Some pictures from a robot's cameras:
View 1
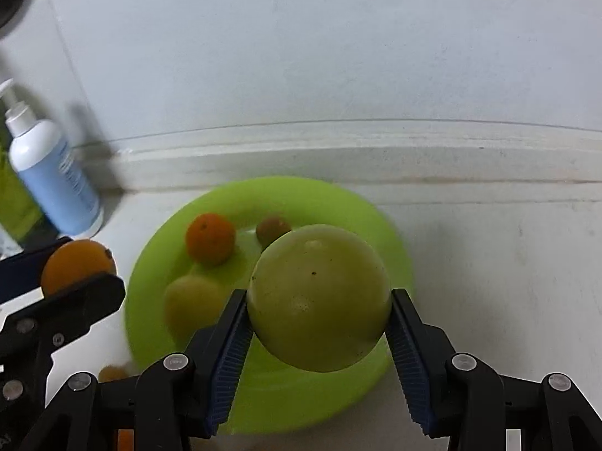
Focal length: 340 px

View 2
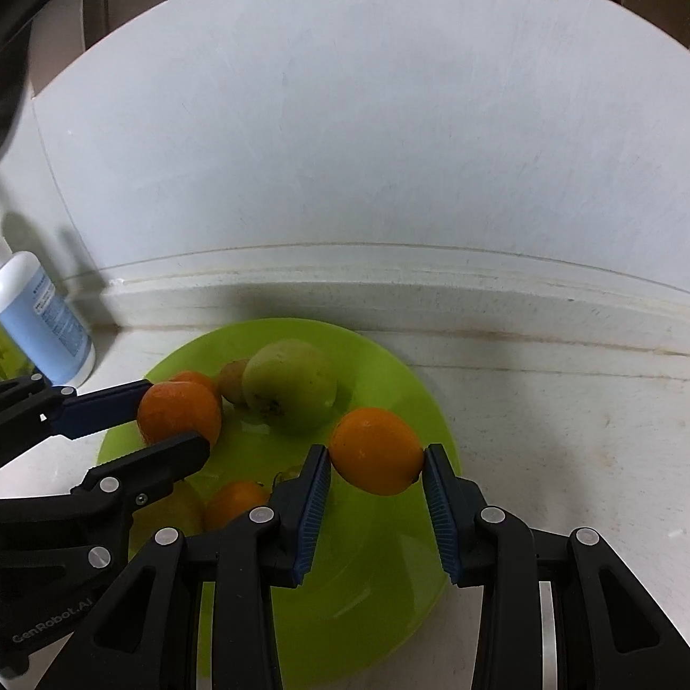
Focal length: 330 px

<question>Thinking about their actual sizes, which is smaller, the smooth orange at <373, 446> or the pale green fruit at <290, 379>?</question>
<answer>smooth orange</answer>
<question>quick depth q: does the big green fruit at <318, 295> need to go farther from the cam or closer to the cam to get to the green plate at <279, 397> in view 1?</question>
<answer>farther</answer>
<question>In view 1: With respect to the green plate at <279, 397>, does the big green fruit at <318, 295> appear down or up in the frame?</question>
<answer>up</answer>
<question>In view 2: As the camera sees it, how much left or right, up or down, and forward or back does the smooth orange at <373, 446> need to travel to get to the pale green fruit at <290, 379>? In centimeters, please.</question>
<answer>4.0 left, 2.1 up and 4.5 forward</answer>
